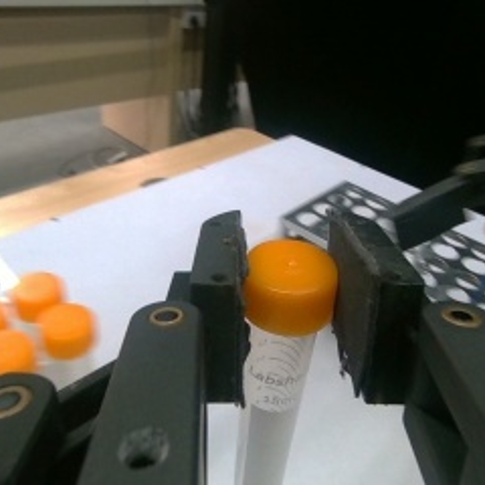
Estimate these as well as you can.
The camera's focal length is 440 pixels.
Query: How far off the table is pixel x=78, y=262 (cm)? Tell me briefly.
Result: Measured up from the table, pixel x=78, y=262 is at 0.0 cm.
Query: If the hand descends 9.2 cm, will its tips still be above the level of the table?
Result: yep
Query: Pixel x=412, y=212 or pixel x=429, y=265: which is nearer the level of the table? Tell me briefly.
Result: The one that's lower is pixel x=429, y=265.
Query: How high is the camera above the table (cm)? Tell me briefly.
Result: The camera is 25.0 cm above the table.
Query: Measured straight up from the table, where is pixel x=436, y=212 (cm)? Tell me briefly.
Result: Measured up from the table, pixel x=436, y=212 is at 15.3 cm.
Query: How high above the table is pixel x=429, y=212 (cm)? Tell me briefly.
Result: Relative to the table, the height of pixel x=429, y=212 is 15.3 cm.
